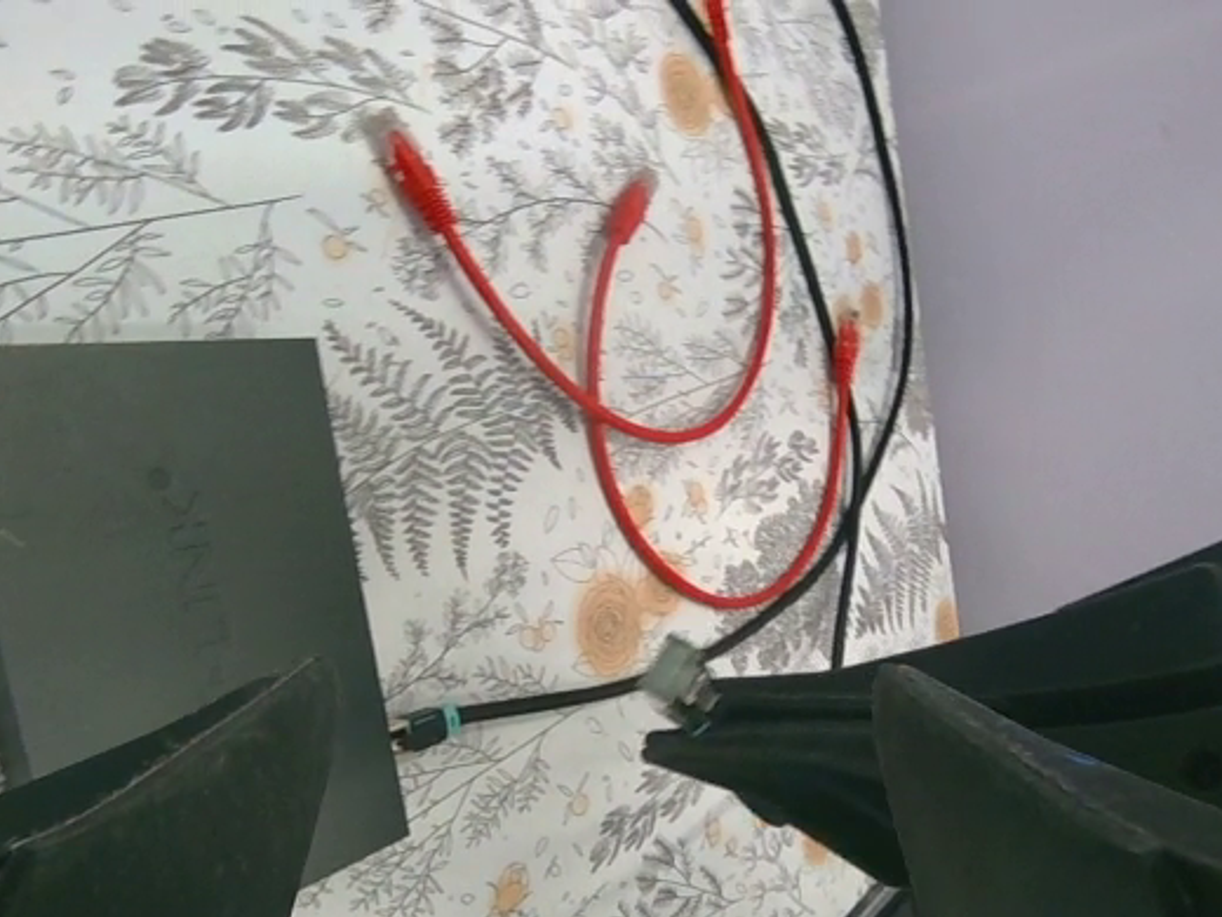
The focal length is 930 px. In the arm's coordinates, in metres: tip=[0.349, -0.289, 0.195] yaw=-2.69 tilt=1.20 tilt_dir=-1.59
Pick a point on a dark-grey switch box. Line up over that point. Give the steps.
Dark-grey switch box: at (142, 506)
Spot straight below the gripper: (187, 675)
Gap right in the image ~ -0.014 m
Gap up in the image ~ 0.044 m
Image right, in the arm's axes = (cos(yaw), sin(yaw)) = (cos(-2.69), sin(-2.69)) = (-0.900, -0.436)
Image up, in the arm's axes = (-sin(yaw), cos(yaw)) = (0.436, -0.900)
Move = gap right * image right + gap up * image up = -0.014 * (-0.900, -0.436) + 0.044 * (0.436, -0.900) = (0.032, -0.033) m
Target = tip + move = (0.349, -0.289) + (0.032, -0.033) = (0.381, -0.322) m
Length of the move = sqrt(0.032**2 + (-0.033)**2) = 0.046 m
Lined up to begin with (within 0.02 m)? 0.046 >= 0.02, so no
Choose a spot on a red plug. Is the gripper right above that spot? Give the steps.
Red plug: at (391, 146)
Spot straight below the gripper: (187, 675)
Gap right in the image ~ 0.068 m
Gap up in the image ~ 0.185 m
Image right, in the arm's axes = (cos(yaw), sin(yaw)) = (cos(-2.69), sin(-2.69)) = (-0.900, -0.436)
Image up, in the arm's axes = (-sin(yaw), cos(yaw)) = (0.436, -0.900)
Move = gap right * image right + gap up * image up = 0.068 * (-0.900, -0.436) + 0.185 * (0.436, -0.900) = (0.019, -0.196) m
Target = tip + move = (0.349, -0.289) + (0.019, -0.196) = (0.368, -0.485) m
Length of the move = sqrt(0.019**2 + (-0.196)**2) = 0.197 m
Lined up (within 0.02 m)? 0.197 >= 0.02, so no
